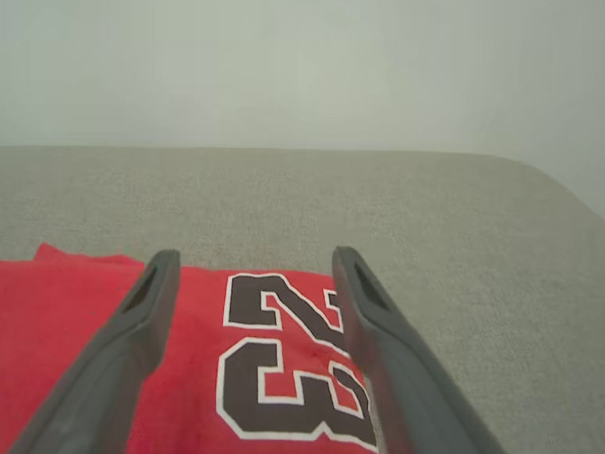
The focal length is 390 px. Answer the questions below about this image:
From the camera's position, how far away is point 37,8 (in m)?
0.490

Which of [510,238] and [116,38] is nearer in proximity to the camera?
[510,238]

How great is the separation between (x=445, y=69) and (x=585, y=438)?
0.510 metres

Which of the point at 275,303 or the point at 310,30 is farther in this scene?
the point at 310,30

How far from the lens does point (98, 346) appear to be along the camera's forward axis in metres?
0.072

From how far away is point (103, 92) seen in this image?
1.828 feet

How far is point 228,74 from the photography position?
0.559 metres

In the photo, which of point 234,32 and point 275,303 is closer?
point 275,303

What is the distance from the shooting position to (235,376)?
0.544ft

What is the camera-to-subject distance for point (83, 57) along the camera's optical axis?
0.529 metres

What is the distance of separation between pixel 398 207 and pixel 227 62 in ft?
1.140

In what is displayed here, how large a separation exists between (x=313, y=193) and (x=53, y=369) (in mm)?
260

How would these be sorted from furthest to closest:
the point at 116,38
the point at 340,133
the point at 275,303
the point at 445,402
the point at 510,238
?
1. the point at 340,133
2. the point at 116,38
3. the point at 510,238
4. the point at 275,303
5. the point at 445,402

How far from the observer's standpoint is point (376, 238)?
320mm

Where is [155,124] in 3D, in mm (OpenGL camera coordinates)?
(-229, 161, -590)

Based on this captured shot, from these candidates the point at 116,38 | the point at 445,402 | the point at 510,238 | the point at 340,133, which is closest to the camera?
the point at 445,402

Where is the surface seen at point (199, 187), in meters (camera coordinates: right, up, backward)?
(-0.099, 0.038, -0.362)

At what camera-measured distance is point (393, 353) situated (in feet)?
0.258

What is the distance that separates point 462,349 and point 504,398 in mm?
34

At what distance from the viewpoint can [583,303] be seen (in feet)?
0.943

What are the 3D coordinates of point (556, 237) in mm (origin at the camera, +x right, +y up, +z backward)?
(225, -10, -355)

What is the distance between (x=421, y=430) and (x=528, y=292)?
26.8cm

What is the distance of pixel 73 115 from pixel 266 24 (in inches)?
12.68
